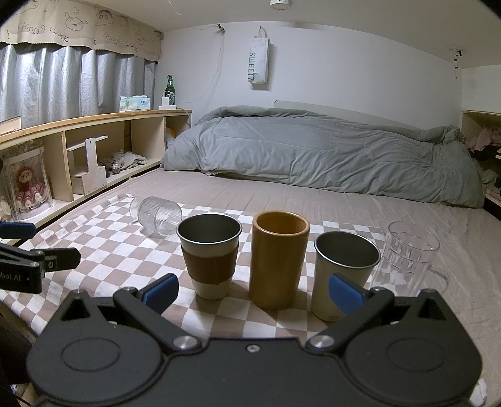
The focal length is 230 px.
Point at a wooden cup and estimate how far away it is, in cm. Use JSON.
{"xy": [268, 283], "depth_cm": 28.2}
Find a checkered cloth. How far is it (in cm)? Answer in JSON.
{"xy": [121, 255], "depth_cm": 38.0}
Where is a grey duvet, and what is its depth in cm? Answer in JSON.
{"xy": [294, 147], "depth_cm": 109.9}
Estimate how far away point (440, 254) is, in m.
0.543
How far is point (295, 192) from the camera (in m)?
1.000
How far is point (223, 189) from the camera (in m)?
0.975
